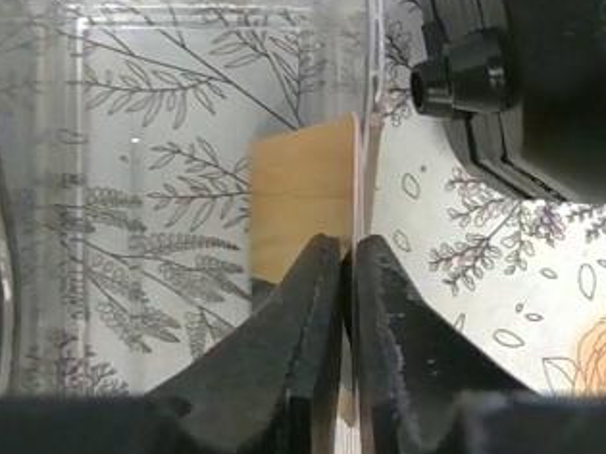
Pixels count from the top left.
I want to know how far the spot at pixel (197,339) is from the camera.
(A) 0.32 m
(B) 0.23 m
Answer: B
What distance separates the spot at pixel (435,89) from the camera?
(A) 0.19 m
(B) 0.63 m
(C) 0.35 m
(D) 0.10 m
Answer: A
If you measured from the camera, would the spot at pixel (149,370) or the spot at pixel (518,176) be closer?
(A) the spot at pixel (518,176)
(B) the spot at pixel (149,370)
Answer: A
Can you measure the spot at pixel (345,199) to the spot at pixel (20,41)?
(A) 0.09 m
(B) 0.18 m
Answer: A
Next, the distance between the spot at pixel (197,339) and the spot at pixel (435,89).
(A) 0.19 m
(B) 0.09 m
Answer: B
what's the real distance the spot at pixel (603,418) to the spot at pixel (149,370)
(A) 0.20 m
(B) 0.13 m
Answer: A
Does the spot at pixel (603,418) lie farther from the camera than the spot at pixel (20,41)?
(A) No
(B) Yes
Answer: A
Estimate the distance between the camera and the spot at pixel (345,199).
(A) 0.30 m
(B) 0.16 m
Answer: B
